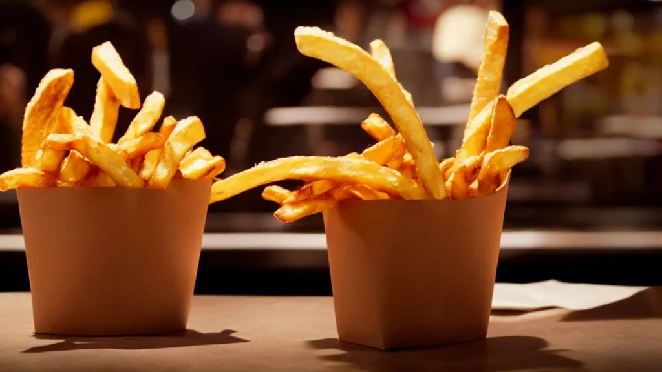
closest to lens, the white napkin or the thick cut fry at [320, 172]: the thick cut fry
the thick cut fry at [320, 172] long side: 0.10 m
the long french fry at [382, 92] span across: 0.01 m
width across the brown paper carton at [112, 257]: 0.09 m
